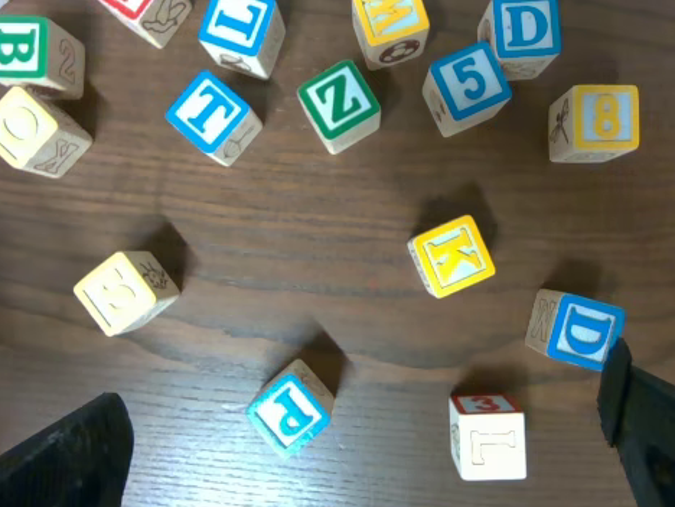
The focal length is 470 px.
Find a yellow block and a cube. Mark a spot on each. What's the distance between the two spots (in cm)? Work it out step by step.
Yellow block: at (450, 253), depth ≈ 21.5 cm
Cube: at (466, 87), depth ≈ 21.6 cm
Offset in the image plane ≈ 7.7 cm
Depth offset = 21.6 - 21.5 = 0.1 cm
Straight-line distance = √(offset in the image plane² + depth offset²) = √(7.7² + 0.1²) = 7.7 cm
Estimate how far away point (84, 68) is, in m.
0.251
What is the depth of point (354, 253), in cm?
24.7
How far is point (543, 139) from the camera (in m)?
0.246
